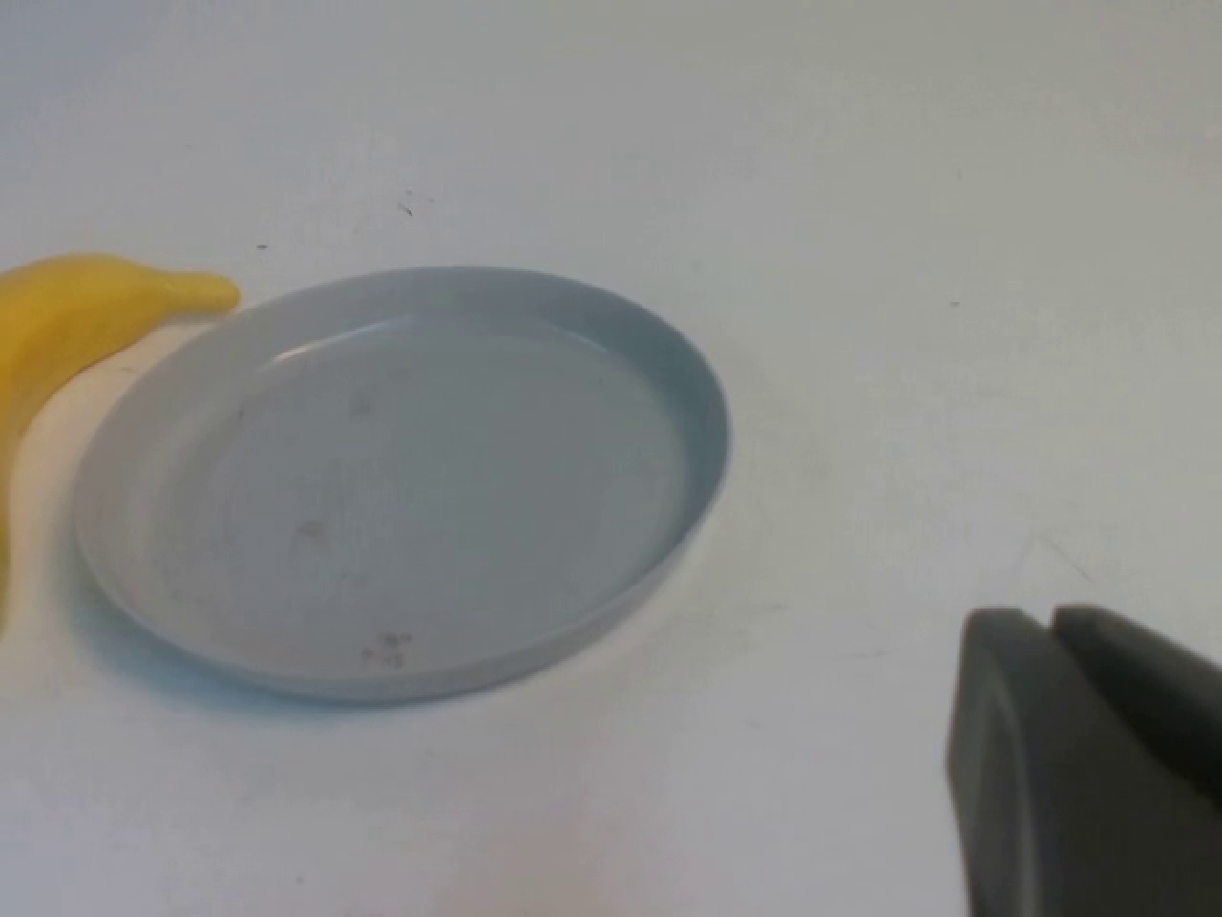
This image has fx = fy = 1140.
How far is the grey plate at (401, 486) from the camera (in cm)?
31.2
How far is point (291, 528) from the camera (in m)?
0.323
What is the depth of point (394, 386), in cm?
37.1
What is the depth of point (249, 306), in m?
0.412
